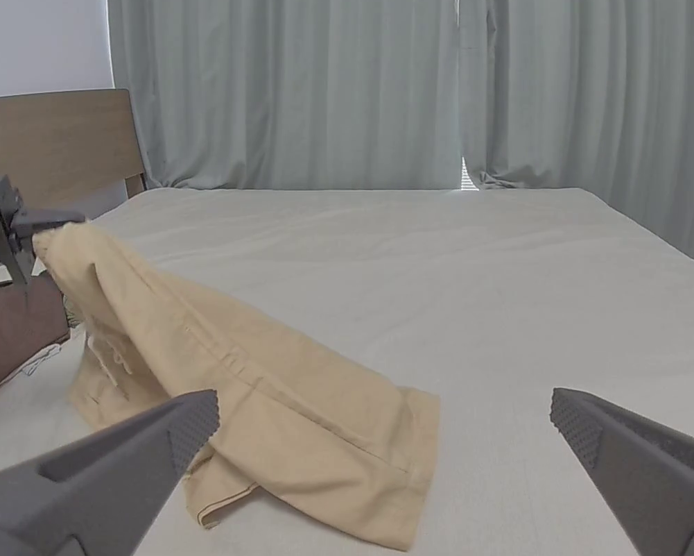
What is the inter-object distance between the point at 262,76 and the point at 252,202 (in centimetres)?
53.3

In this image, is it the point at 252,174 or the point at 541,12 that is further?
the point at 252,174

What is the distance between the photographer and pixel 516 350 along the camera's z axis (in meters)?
0.517

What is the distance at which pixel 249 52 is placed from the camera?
123.7 centimetres

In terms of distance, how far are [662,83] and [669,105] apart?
0.097 meters

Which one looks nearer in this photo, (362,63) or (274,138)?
(362,63)

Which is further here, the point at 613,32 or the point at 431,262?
the point at 613,32

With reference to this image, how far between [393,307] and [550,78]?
1.136 metres

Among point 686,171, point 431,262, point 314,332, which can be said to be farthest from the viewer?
point 686,171

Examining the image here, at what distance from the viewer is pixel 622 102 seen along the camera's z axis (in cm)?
107.9

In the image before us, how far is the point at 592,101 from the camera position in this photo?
111.9cm

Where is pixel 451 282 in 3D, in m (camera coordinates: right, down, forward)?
(0.214, 0.012, 0.723)

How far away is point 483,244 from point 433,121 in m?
0.656

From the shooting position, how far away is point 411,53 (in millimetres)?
1163

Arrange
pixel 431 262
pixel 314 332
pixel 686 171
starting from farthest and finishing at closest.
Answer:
pixel 686 171 > pixel 431 262 > pixel 314 332

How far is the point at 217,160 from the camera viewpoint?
1.483 metres

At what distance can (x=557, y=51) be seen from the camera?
103.7cm

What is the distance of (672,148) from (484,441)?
1564 millimetres

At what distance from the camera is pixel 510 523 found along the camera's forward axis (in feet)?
0.981

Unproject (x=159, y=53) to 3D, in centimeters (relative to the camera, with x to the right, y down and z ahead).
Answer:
(-82.9, -91.5, 126.2)

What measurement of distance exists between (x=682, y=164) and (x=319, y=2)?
169.6 centimetres

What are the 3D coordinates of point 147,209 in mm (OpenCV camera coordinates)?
(-772, -237, 1283)

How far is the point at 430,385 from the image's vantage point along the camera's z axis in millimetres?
478
